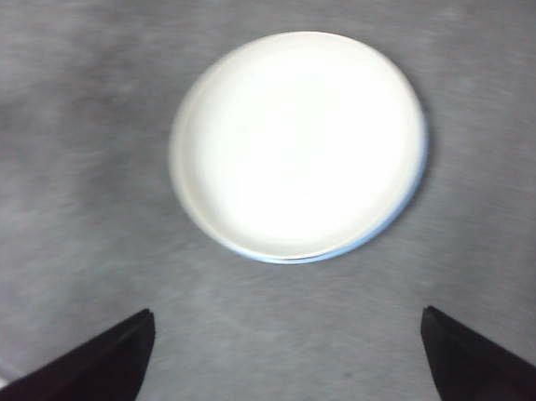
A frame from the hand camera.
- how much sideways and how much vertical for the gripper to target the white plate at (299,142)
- Go 1.0 cm right and 0.1 cm up.
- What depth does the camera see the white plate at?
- Roughly 37.8 cm.
